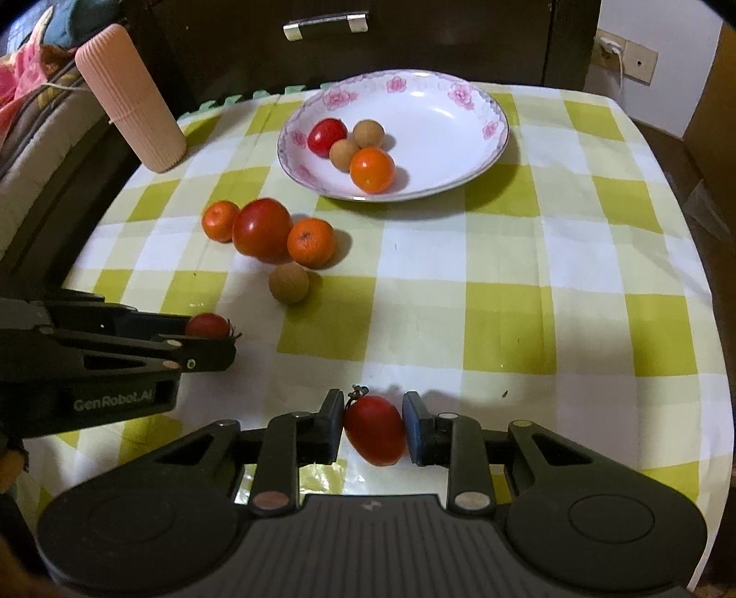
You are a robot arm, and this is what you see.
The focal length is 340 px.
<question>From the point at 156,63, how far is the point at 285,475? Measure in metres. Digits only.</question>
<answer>0.531</answer>
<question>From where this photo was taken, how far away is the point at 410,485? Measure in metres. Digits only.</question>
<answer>0.164</answer>
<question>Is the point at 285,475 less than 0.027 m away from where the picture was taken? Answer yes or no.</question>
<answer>no</answer>
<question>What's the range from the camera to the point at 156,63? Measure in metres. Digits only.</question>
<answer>0.300</answer>
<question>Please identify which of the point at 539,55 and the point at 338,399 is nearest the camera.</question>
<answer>point at 338,399</answer>
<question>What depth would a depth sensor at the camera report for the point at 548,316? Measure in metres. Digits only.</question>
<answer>0.188</answer>
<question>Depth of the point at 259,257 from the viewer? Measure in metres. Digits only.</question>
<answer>0.221</answer>
